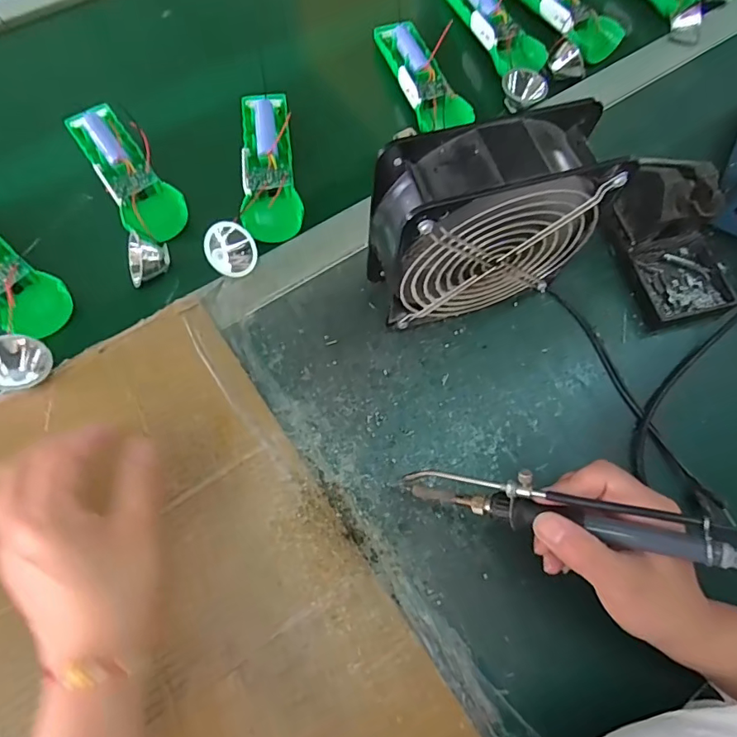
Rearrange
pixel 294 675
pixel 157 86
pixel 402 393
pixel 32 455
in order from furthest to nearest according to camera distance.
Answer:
pixel 157 86
pixel 402 393
pixel 294 675
pixel 32 455

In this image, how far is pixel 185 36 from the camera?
72.7 centimetres

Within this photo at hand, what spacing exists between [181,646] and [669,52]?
2.060 feet

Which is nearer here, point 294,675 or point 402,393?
point 294,675

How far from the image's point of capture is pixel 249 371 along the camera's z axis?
368mm

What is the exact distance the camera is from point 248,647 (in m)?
0.31

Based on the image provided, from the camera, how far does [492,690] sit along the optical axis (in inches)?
11.97

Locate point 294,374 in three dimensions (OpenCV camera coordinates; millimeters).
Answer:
(-57, 5, 371)

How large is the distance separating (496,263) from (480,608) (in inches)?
9.11

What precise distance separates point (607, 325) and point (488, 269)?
0.442ft

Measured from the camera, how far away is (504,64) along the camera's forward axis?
17.67 inches

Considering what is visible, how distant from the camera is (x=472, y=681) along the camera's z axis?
1.003 ft

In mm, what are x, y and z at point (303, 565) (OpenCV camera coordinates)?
(-44, 132, 325)

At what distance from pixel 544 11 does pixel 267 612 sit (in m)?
0.57

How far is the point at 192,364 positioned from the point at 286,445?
0.311 feet

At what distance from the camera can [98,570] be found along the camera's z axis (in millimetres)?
236

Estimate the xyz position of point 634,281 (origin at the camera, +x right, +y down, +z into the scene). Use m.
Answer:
(0.217, -0.071, 0.396)

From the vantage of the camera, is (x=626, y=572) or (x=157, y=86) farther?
(x=157, y=86)

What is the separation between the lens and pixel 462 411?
0.37m

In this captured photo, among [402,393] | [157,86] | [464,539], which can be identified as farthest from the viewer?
[157,86]

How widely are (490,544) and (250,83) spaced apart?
0.81 m

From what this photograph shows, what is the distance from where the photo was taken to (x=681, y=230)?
393mm
